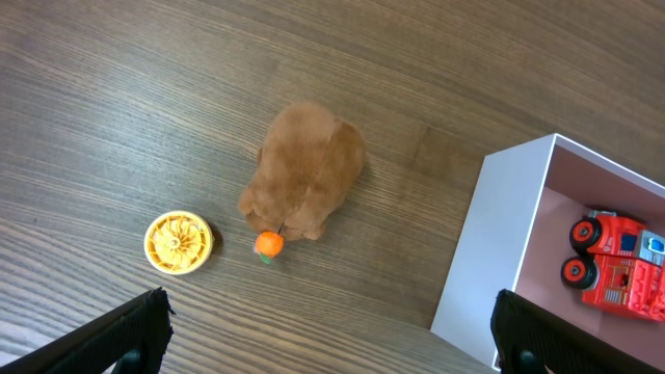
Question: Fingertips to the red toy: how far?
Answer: approx 34.9 cm

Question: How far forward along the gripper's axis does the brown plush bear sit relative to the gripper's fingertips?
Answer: 15.0 cm along the approach axis.

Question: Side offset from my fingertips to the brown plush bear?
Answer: From here, 1.4 cm left.

